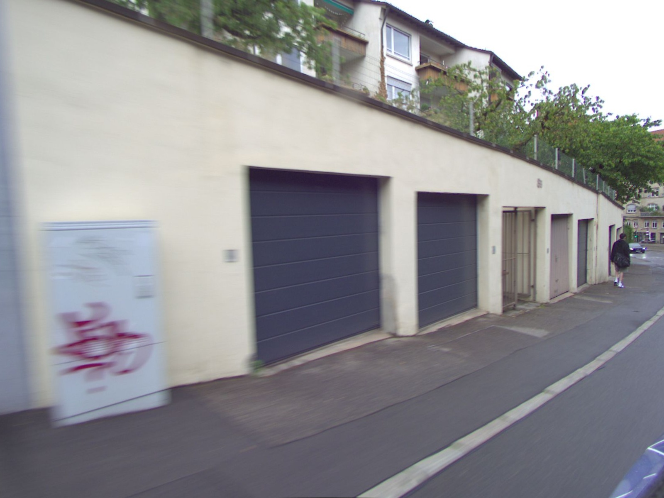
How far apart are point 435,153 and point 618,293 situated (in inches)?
373

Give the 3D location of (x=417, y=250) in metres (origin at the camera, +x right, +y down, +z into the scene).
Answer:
(1.42, 0.01, 6.83)

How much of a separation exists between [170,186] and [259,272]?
137cm

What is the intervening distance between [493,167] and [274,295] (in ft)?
18.0

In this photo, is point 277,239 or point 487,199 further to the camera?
point 487,199

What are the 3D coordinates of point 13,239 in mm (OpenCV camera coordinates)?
(-2409, -71, 3105)

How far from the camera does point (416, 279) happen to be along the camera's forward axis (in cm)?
659

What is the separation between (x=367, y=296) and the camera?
243 inches

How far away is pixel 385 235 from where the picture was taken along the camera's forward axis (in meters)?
6.32

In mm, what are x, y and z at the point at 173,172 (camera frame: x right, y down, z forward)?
(-1512, -703, 3909)

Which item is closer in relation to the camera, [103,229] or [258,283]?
[103,229]

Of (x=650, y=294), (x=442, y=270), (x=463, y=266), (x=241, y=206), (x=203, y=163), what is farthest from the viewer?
(x=650, y=294)

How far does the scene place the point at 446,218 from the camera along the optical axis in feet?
24.6

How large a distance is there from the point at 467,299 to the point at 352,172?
13.1 feet

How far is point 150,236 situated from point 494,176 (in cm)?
684

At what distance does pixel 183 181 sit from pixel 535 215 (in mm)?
9235

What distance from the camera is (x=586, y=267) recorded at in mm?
14630

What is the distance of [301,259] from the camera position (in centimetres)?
524

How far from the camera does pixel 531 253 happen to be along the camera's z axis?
412 inches

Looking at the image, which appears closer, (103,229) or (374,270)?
(103,229)

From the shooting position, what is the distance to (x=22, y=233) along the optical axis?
3.12 m

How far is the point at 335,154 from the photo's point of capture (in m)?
5.32

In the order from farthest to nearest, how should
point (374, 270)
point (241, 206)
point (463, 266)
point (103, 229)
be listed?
point (463, 266) > point (374, 270) > point (241, 206) > point (103, 229)
